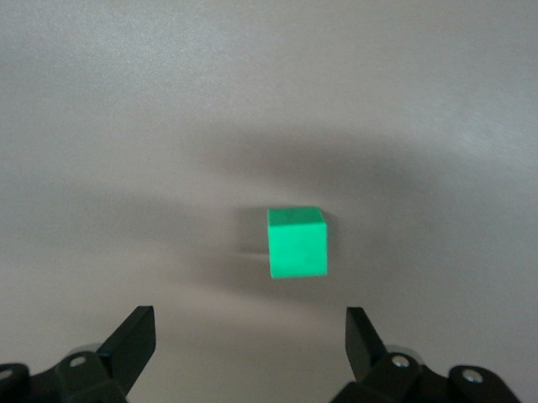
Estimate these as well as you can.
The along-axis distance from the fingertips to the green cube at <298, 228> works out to 2.5 cm.
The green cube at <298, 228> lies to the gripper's right.
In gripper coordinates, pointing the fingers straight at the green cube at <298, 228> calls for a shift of 2.5 cm right and 4.7 cm up.
